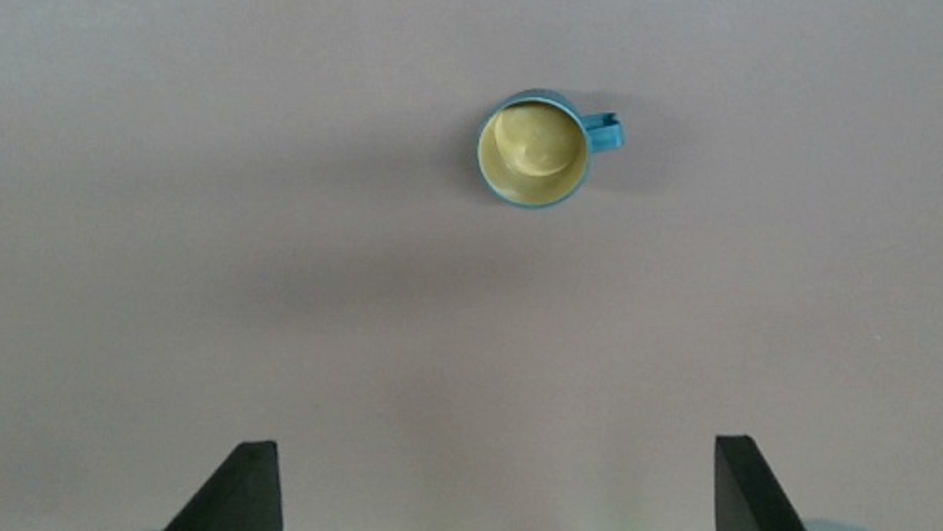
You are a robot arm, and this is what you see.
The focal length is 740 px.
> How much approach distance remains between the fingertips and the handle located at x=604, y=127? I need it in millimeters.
427 millimeters
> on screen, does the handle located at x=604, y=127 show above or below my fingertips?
above
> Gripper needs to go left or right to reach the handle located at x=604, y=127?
right
